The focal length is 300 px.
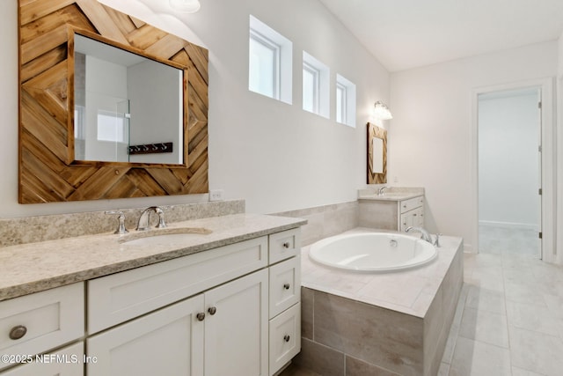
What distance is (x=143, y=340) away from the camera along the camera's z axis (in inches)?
37.1

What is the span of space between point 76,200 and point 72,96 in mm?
423

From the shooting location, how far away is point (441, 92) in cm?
440

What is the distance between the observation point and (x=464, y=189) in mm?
4246

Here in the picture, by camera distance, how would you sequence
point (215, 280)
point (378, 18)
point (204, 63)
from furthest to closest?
point (378, 18) → point (204, 63) → point (215, 280)

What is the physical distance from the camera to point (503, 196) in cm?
611

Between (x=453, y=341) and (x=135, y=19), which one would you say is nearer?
(x=135, y=19)

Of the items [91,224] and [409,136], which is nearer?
[91,224]

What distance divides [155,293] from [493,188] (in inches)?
279

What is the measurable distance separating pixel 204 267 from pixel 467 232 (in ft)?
13.9

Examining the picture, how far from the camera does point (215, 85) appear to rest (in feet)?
6.15

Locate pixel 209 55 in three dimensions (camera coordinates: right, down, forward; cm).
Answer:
(-44, -81, 183)

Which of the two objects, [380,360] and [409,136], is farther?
[409,136]

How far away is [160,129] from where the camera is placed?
1.58 metres

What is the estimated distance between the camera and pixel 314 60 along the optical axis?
2863 mm

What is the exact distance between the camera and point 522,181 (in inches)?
232

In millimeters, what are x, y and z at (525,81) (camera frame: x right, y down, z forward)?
(3117, -1359, 3840)

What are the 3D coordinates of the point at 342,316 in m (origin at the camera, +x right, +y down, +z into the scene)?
(0.33, 0.69, 1.61)

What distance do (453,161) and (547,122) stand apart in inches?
43.2

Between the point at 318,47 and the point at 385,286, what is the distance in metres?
2.25

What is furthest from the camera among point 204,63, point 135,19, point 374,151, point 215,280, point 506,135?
point 506,135

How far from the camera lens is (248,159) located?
2.11m

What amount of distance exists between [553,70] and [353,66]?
2.50 meters
